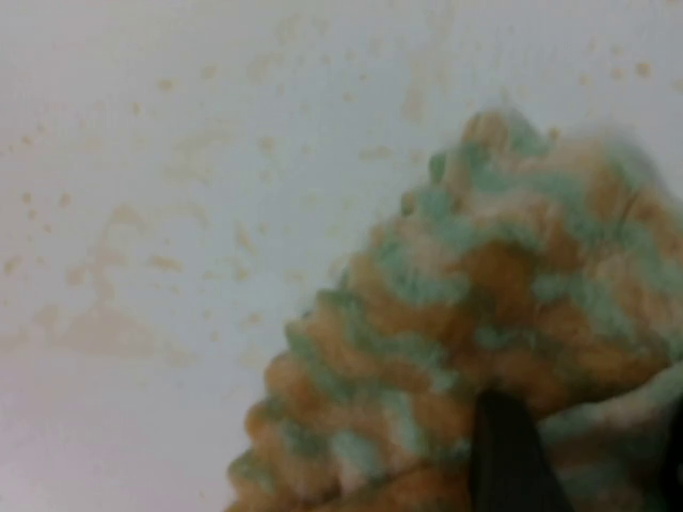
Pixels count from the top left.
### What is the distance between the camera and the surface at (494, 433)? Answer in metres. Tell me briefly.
Estimated at 0.096 m.

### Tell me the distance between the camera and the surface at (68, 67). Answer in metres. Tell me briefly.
0.195 m or so.

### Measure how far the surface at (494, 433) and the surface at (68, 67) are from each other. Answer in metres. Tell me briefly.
I'd say 0.166 m.

